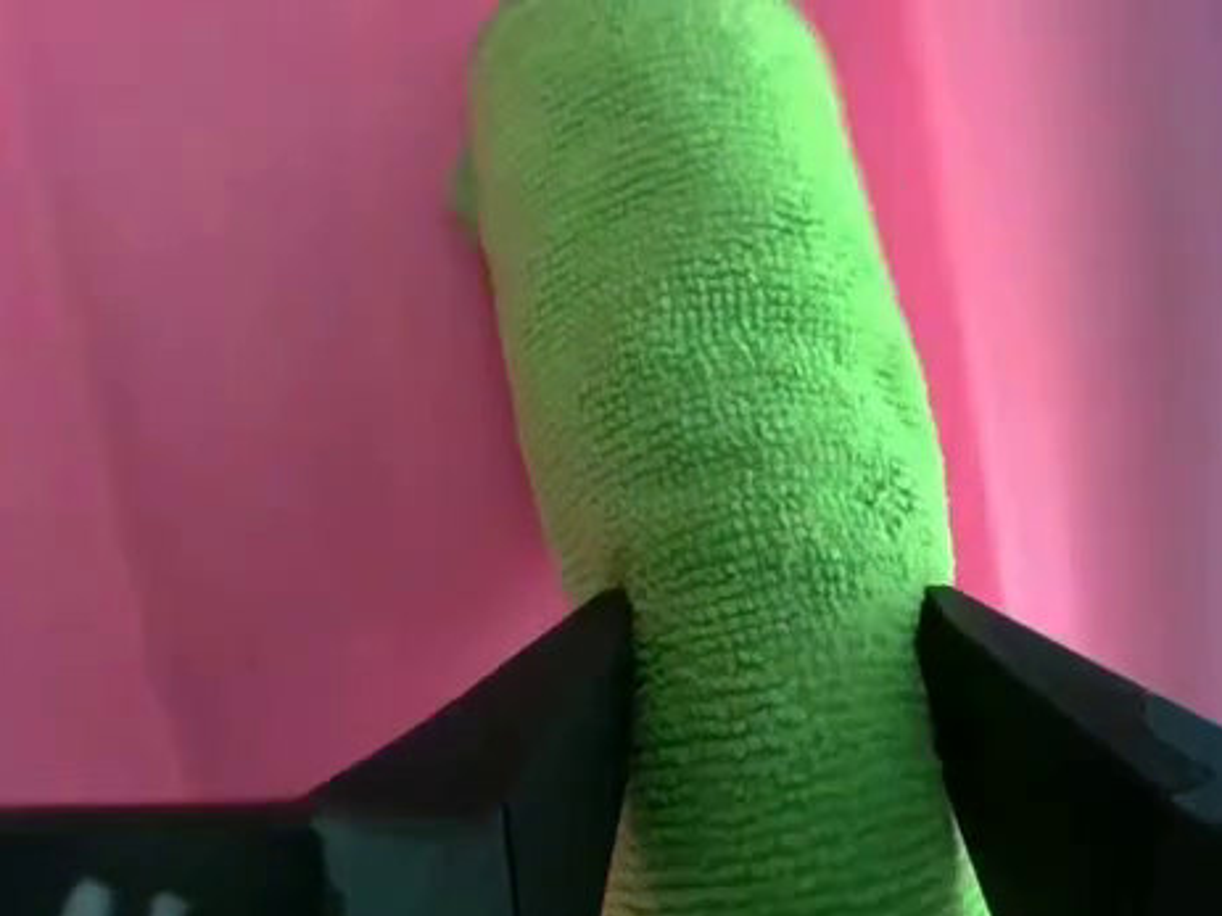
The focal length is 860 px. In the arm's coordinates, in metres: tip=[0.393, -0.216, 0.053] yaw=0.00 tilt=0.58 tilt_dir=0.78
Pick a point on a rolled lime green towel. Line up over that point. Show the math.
Rolled lime green towel: at (716, 452)
Where the gripper would land: (770, 623)
Offset right in the image ~ -0.011 m
Offset up in the image ~ 0.021 m
Image right, in the arm's axes = (cos(yaw), sin(yaw)) = (cos(0.00), sin(0.00)) = (1.000, 0.000)
Image up, in the arm's axes = (-sin(yaw), cos(yaw)) = (0.000, 1.000)
Move = offset right * image right + offset up * image up = -0.011 * (1.000, 0.000) + 0.021 * (0.000, 1.000) = (-0.011, 0.021) m
New position = tip + move = (0.393, -0.216) + (-0.011, 0.021) = (0.382, -0.195) m
Distance to move = sqrt((-0.011)**2 + 0.021**2) = 0.024 m
Lined up before the move (within 0.02 m)? 0.024 >= 0.02, so no
